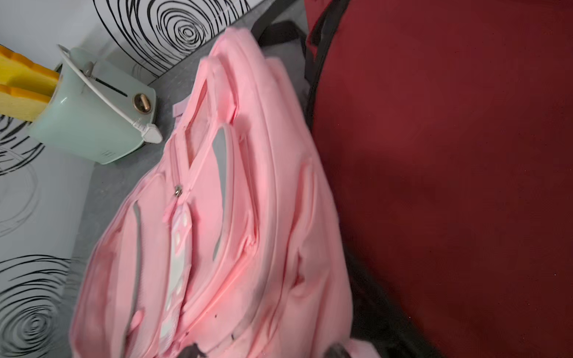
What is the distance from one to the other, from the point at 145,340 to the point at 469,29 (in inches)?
13.84

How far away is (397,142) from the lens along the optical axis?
0.176m

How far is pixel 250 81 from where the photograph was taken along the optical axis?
15.1 centimetres

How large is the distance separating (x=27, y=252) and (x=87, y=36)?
46.1cm

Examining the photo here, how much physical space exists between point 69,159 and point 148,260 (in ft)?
1.809

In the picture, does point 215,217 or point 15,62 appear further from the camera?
point 15,62

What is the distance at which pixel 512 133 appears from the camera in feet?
0.483

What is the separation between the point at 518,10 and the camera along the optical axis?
164 millimetres

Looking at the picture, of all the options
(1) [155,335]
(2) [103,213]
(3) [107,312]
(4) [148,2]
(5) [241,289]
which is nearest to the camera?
(5) [241,289]

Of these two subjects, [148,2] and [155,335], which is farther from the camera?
[148,2]

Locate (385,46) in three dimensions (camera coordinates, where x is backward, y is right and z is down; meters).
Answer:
(-0.204, 0.076, -0.096)

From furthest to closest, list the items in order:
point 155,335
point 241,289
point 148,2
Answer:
point 148,2 > point 155,335 > point 241,289

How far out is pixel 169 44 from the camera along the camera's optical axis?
535 millimetres

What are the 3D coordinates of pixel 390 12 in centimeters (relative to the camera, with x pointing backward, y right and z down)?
(-21.1, 8.2, -12.4)

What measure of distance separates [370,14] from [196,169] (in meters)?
0.191

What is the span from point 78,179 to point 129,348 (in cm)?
55.1

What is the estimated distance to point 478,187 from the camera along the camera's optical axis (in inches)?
5.83

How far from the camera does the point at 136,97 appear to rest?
0.439 metres

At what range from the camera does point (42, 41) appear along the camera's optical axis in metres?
0.495

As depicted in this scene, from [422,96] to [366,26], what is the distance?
8.1 centimetres

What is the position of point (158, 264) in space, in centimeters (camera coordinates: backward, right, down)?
(-24.6, -13.5, 8.4)

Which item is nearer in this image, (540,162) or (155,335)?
(540,162)

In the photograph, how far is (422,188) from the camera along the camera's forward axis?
0.161m
